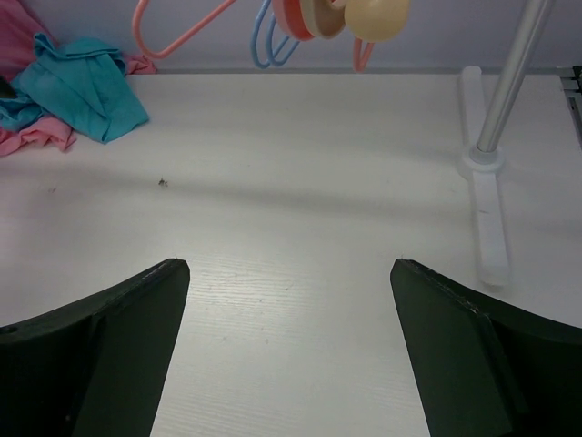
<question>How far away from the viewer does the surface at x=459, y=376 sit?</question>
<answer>Approx. 9.1 centimetres.</answer>
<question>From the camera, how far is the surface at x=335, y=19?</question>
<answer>Approx. 16.4 centimetres.</answer>
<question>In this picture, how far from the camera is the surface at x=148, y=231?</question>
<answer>Approx. 52.9 centimetres.</answer>
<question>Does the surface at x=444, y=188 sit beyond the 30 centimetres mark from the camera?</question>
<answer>Yes.</answer>
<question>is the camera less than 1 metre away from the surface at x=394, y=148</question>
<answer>Yes.</answer>
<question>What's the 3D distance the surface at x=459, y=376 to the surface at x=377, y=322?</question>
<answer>Approx. 34.6 centimetres.</answer>
